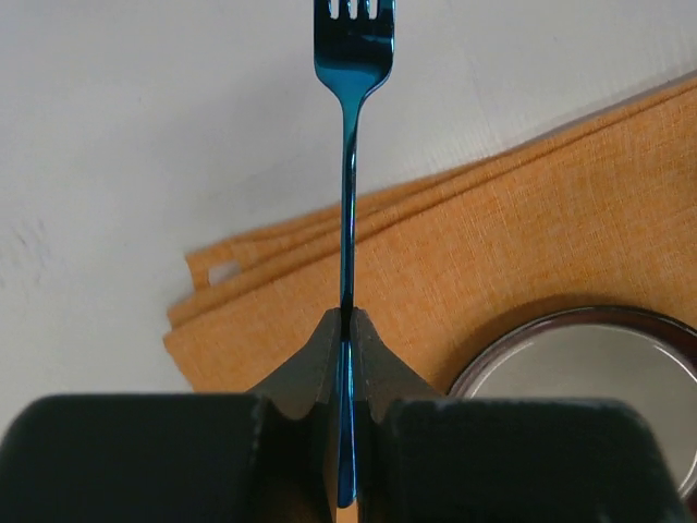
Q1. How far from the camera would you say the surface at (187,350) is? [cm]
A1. About 28.2 centimeters.

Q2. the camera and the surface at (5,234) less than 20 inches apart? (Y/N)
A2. Y

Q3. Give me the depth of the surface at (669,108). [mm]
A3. Around 233 millimeters.

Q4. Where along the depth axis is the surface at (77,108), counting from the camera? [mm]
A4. The surface at (77,108) sits about 274 millimeters away.

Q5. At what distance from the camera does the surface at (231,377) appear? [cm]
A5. Roughly 28.9 centimeters.

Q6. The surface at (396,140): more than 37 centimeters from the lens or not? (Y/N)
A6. N

